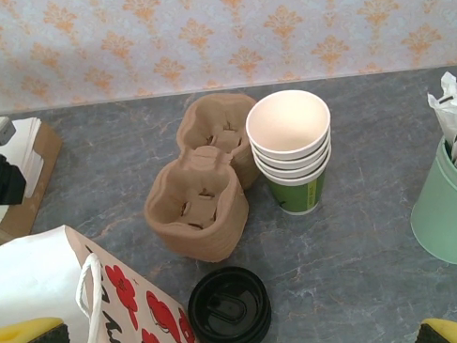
Input: Which sits closer to the frame's right border: the takeout coffee at (x=296, y=153) or the pulp cup carriers at (x=204, y=191)?
Output: the takeout coffee
Input: Switching this landscape shot to portrait by rotating it 90 degrees to the left, is the pulp cup carriers at (x=204, y=191) above or below the takeout coffee at (x=296, y=153)?
Output: below
Input: Would the open red-and-white paper bag at (x=153, y=341) get closer to the centre if the camera's view shifted left?
Output: yes
